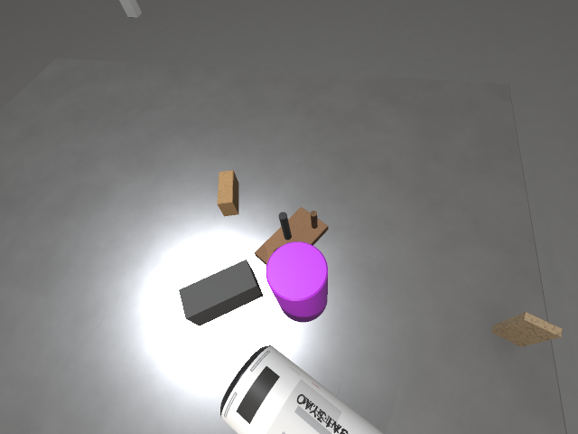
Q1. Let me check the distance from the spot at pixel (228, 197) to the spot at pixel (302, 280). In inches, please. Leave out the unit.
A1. 6

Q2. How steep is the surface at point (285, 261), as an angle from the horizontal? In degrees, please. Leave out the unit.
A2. 0

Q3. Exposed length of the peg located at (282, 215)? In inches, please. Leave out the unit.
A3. 2

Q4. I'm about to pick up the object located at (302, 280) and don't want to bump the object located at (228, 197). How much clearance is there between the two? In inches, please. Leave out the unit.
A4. 4

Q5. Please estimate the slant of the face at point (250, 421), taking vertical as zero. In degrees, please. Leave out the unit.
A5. 59

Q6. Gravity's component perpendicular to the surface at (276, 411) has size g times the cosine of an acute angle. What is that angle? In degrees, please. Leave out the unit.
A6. 0

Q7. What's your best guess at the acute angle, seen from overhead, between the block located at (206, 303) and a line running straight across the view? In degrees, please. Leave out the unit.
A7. 24

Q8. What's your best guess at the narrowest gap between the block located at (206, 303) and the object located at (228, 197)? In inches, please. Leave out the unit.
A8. 3

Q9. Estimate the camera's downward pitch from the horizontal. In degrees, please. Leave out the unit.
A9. 59

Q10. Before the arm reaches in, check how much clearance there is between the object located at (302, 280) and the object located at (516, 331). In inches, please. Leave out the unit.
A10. 6

